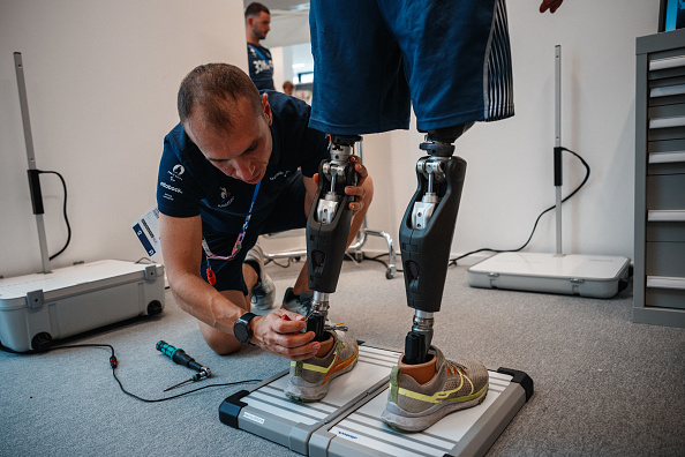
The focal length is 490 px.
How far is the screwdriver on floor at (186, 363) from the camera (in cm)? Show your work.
Opposite edges: (163, 390), (211, 374)
Physical size: about 14.5 cm
Size in pixels = sqrt((211 - 163)^2 + (390 - 374)^2) = 51 px
Depth = focal length * physical size / size in pixels = 490 * 14.5 / 51 = 139.3 cm
